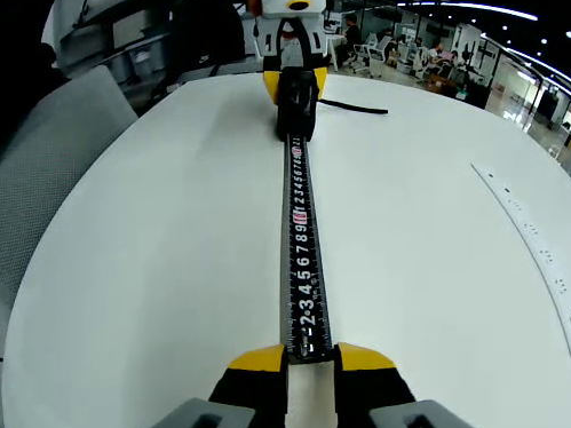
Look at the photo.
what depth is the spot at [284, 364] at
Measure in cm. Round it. 8 centimeters.
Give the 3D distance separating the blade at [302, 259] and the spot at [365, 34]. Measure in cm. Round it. 560 centimeters.
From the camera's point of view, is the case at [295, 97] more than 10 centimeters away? Yes.
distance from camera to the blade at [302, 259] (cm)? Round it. 16 centimeters.
